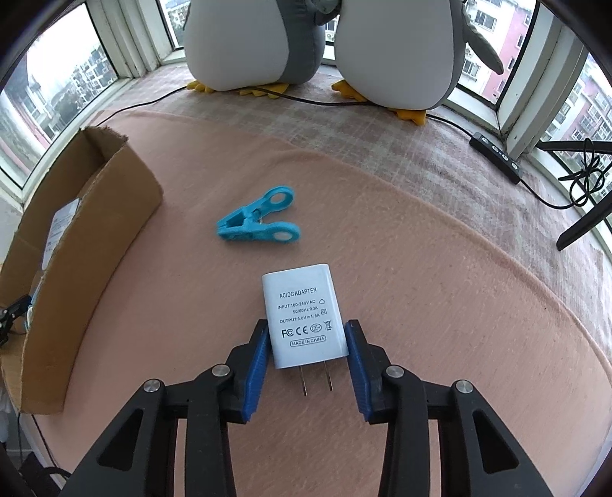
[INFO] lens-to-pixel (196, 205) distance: 16 centimeters.
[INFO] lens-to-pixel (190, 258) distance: 14 centimeters.
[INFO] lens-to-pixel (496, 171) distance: 17 centimeters.
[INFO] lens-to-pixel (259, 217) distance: 14 centimeters.
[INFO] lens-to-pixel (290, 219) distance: 15 centimeters.
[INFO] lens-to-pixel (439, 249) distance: 14 centimeters.
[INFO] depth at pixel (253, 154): 17 centimeters.
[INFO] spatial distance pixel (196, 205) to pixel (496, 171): 28 centimeters.
